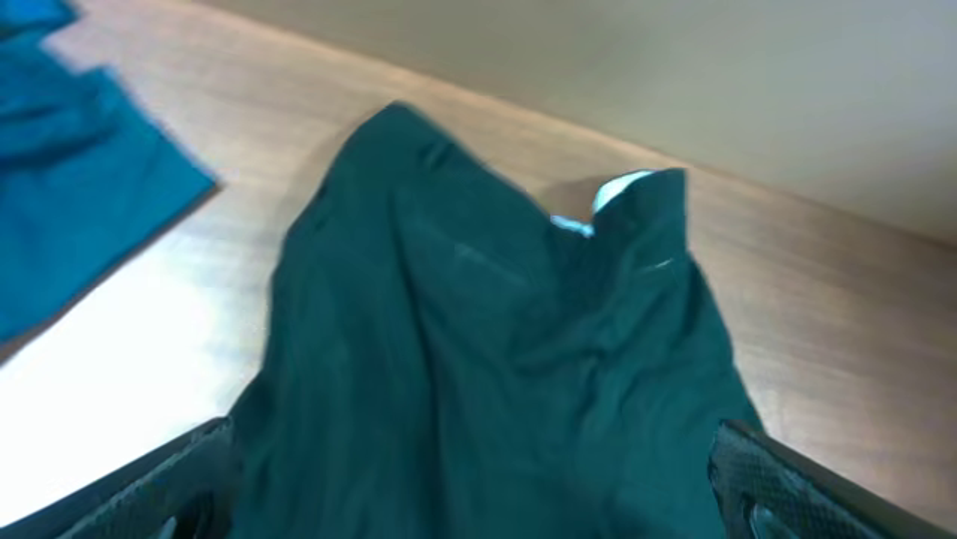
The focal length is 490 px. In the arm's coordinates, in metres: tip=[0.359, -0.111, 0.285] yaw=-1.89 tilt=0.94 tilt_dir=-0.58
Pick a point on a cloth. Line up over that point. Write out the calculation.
Cloth: pixel (489, 396)
Going straight down, the gripper lands at: (341, 481)
Error right in the image ≈ 0.109 m
Error up in the image ≈ 0.068 m
Image right, in the arm's axes = (cos(yaw), sin(yaw)) = (cos(-1.89), sin(-1.89)) = (-0.314, -0.949)
Image up, in the arm's axes = (-sin(yaw), cos(yaw)) = (0.949, -0.314)
Move = error right × image right + error up × image up = 0.109 × (-0.314, -0.949) + 0.068 × (0.949, -0.314) = (0.030, -0.125) m
Target = tip + move = (0.359, -0.111) + (0.030, -0.125) = (0.389, -0.236) m
Length of the move = √(0.030² + (-0.125)²) = 0.129 m
Lined up already (within 0.02 m)? 0.129 ≥ 0.02, so no
